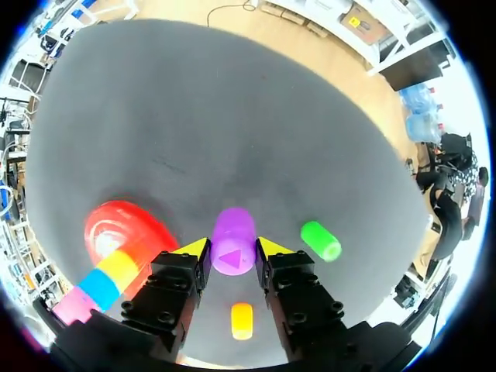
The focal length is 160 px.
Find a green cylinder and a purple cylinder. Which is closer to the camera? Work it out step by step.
Green cylinder: pixel (319, 239), depth ≈ 14.7 cm
Purple cylinder: pixel (233, 235), depth ≈ 10.1 cm
Comparison: 10.1 < 14.7
Closer to the camera: purple cylinder
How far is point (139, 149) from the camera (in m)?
0.168
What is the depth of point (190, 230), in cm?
18.3
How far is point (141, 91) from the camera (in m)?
0.157
